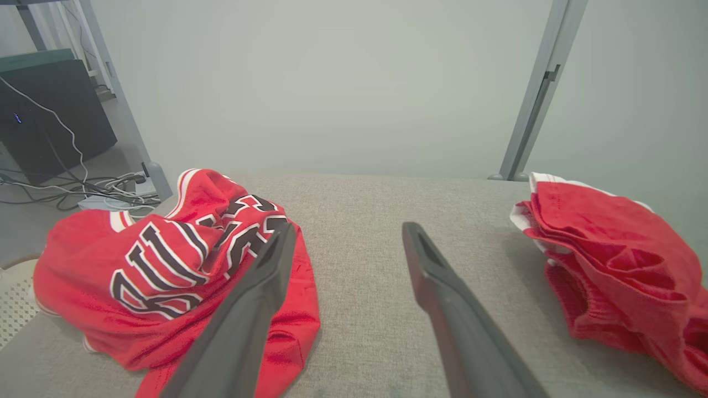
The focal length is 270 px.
1. Find the distance between pixel (575,48) and the camera.
About 54.9 cm.
2. Please estimate how far pixel (130,206) lies from pixel (282,268).
Around 124.2 cm, point to point.
3. Checking: how far is pixel (565,325) from my camera right now?
Close to 20.4 cm.
4. If I'm looking through this camera, how far away is pixel (158,174)?
That's 78.6 cm.
5. Work out whether pixel (394,272) or pixel (282,268) is the more distant one.
It would be pixel (394,272).
6. Guess how far pixel (110,218) is from the lens.
It's 24.9 cm away.
7. Are the camera and pixel (130,206) separated by more than 60 cm?
yes
